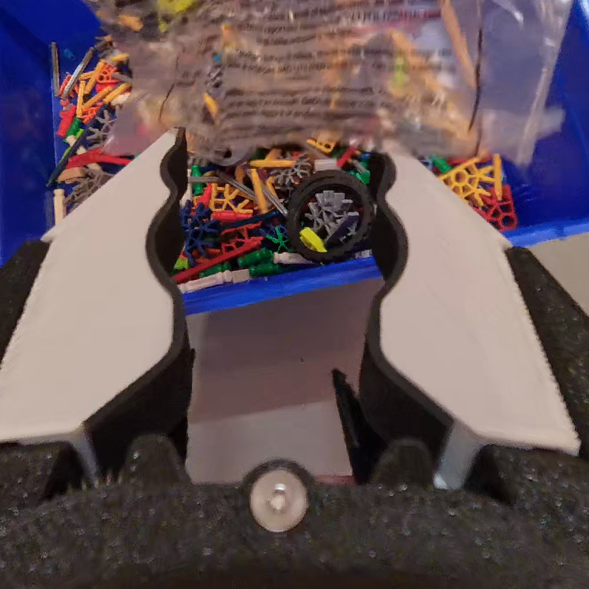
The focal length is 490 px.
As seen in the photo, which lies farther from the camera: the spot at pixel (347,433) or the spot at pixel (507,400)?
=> The spot at pixel (347,433).
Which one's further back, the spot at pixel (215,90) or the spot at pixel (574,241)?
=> The spot at pixel (574,241).
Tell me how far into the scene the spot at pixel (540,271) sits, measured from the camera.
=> 8.9cm.
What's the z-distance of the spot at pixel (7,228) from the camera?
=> 25.6cm.
